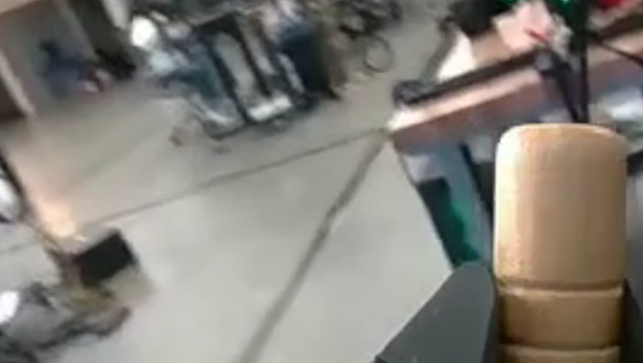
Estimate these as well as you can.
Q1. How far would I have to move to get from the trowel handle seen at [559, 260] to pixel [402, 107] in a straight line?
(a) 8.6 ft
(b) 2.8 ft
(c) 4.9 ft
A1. c

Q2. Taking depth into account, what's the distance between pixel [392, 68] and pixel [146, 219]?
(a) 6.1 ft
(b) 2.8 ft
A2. a

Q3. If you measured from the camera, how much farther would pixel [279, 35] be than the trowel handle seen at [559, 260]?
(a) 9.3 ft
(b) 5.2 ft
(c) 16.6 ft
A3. c

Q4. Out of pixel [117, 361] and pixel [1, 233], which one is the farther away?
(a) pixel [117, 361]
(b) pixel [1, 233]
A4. b

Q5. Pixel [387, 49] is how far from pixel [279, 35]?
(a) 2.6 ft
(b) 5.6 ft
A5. a

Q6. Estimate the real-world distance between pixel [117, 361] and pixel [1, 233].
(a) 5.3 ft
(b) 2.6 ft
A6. a

